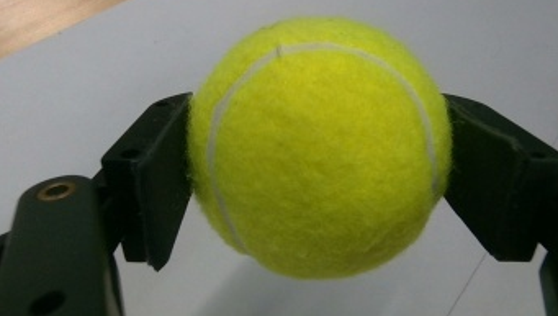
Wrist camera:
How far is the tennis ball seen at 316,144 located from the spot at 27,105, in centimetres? Straight line: 22.1 cm.
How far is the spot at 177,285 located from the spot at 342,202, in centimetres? Straight line: 12.9 cm.
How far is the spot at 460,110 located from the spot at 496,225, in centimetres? Straight line: 3.2 cm.
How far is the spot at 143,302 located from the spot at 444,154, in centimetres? Straight line: 15.4 cm.
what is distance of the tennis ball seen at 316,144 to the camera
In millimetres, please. It's 78 mm away.
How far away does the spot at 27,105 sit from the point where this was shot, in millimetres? 222 mm.
